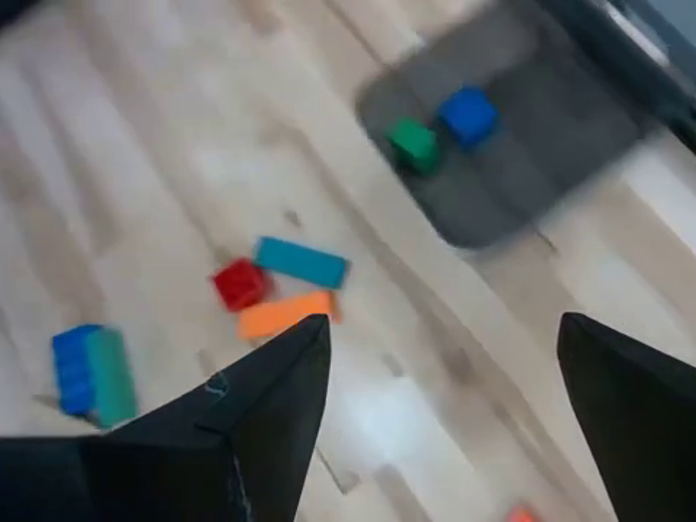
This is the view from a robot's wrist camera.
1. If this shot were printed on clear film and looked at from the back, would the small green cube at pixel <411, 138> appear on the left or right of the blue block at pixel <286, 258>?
left
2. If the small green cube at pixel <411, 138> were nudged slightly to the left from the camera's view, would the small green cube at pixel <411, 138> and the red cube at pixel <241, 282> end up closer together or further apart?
closer together
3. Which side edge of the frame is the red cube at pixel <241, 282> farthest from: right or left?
right
